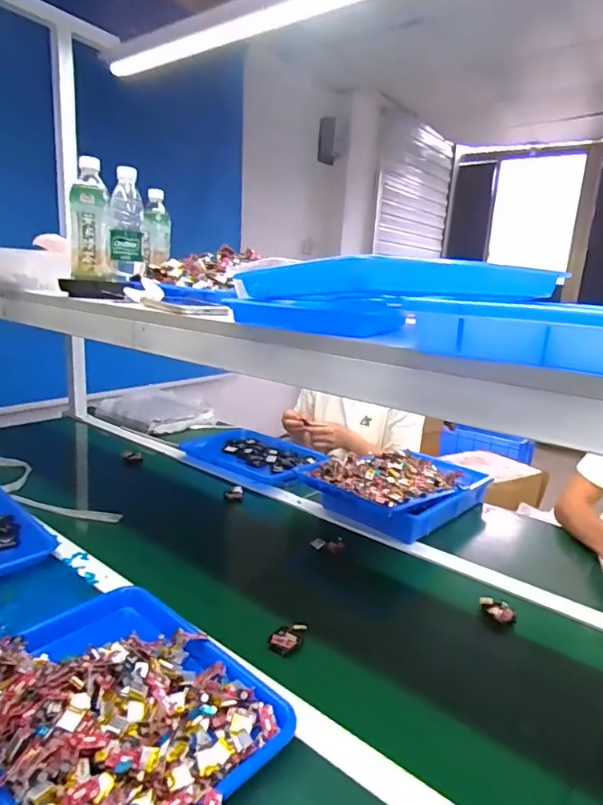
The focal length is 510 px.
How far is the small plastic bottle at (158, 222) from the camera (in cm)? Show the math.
Edge pixels: (158, 188), (158, 265)
Real size ≈ 16.7 cm
Size in pixels = 265 - 188 = 77 px
Depth = focal length · real size / size in pixels = 510 · 16.7 / 77 = 110.6 cm
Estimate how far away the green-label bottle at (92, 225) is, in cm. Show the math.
Edge pixels: (88, 156), (89, 280)
Real size ≈ 20.8 cm
Size in pixels = √((89 - 88)² + (280 - 156)²) = 124 px
Depth = focal length · real size / size in pixels = 510 · 20.8 / 124 = 85.5 cm
